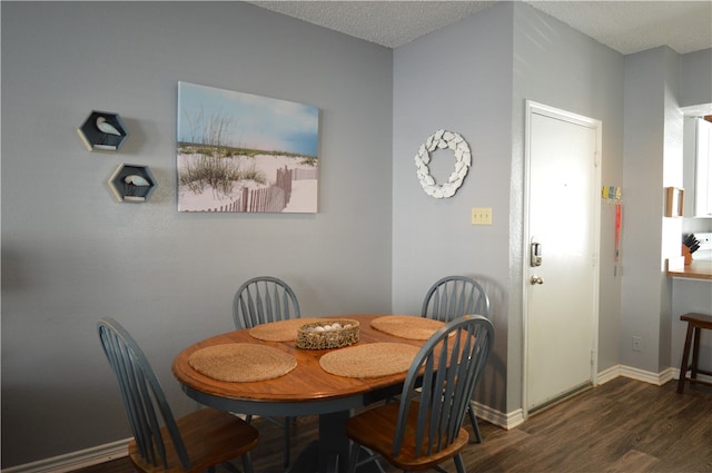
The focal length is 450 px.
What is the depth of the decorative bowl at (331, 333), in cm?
198.6
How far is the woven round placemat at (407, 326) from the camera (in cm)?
234.8
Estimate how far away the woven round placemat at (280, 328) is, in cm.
225.5
